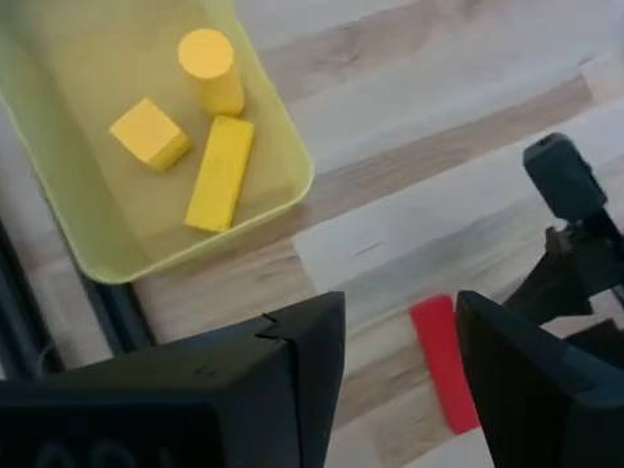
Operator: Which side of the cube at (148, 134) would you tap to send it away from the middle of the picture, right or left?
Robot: right
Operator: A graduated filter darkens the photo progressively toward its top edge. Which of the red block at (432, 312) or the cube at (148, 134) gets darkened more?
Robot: the cube
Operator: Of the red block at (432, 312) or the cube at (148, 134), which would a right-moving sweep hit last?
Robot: the red block
